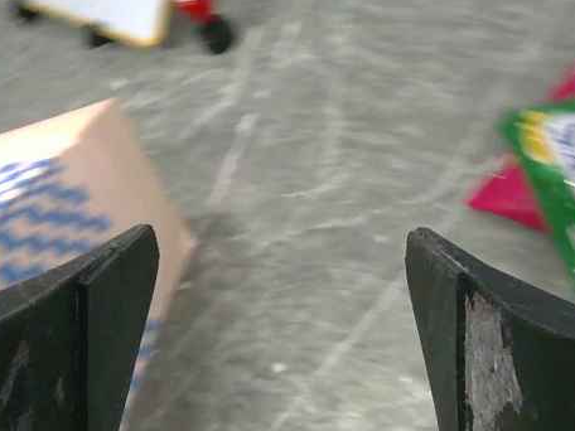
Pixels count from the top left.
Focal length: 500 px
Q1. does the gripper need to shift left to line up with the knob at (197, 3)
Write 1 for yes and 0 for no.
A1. 1

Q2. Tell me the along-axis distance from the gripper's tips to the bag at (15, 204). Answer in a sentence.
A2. The bag at (15, 204) is 3.0 inches ahead.

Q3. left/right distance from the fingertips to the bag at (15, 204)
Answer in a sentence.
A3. My estimate is 6.0 inches left.

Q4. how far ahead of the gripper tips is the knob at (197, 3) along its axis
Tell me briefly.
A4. Around 13.8 inches forward.

